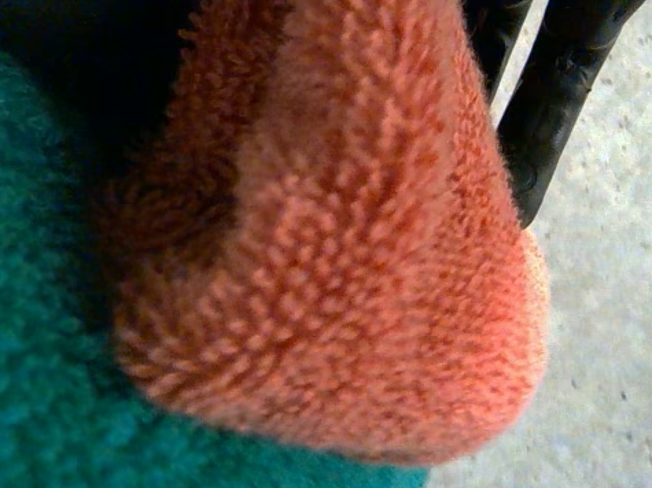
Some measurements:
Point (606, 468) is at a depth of 0.53 m.
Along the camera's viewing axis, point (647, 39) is 0.51 m out.
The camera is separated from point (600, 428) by 0.53 m.
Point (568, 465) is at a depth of 0.53 m.
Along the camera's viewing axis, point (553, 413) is 0.53 m out.
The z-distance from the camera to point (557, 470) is 0.53 m.
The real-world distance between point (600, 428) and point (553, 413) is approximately 0.05 m.
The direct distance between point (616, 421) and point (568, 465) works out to 0.06 m.
